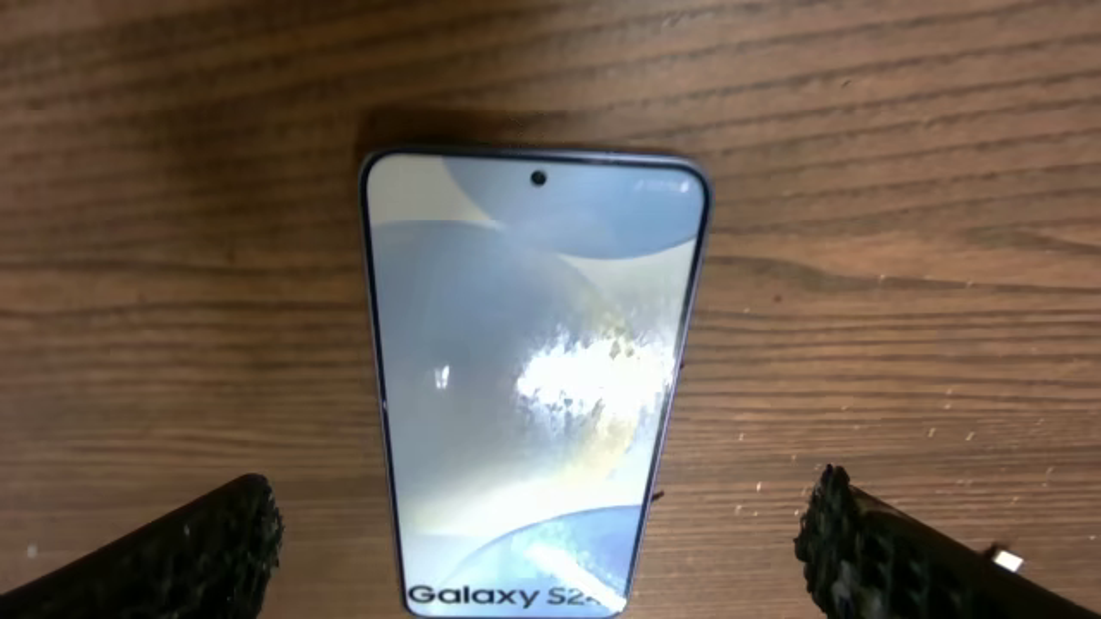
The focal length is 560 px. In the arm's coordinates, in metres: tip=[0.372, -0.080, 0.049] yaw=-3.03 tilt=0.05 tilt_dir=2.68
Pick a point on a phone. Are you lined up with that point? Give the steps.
Phone: at (534, 246)
Going straight down, the gripper lands at: (539, 352)
Gap right in the image ≈ -0.002 m
Gap up in the image ≈ 0.029 m
Image right, in the arm's axes = (cos(yaw), sin(yaw)) = (cos(-3.03), sin(-3.03)) = (-0.994, -0.111)
Image up, in the arm's axes = (-sin(yaw), cos(yaw)) = (0.111, -0.994)
Move = gap right · image right + gap up · image up = -0.002 · (-0.994, -0.111) + 0.029 · (0.111, -0.994) = (0.005, -0.029) m
New position = tip + move = (0.372, -0.080) + (0.005, -0.029) = (0.377, -0.109) m
Distance to move = √(0.005² + (-0.029)²) = 0.029 m
Lined up (within 0.02 m)? 0.029 ≥ 0.02, so no
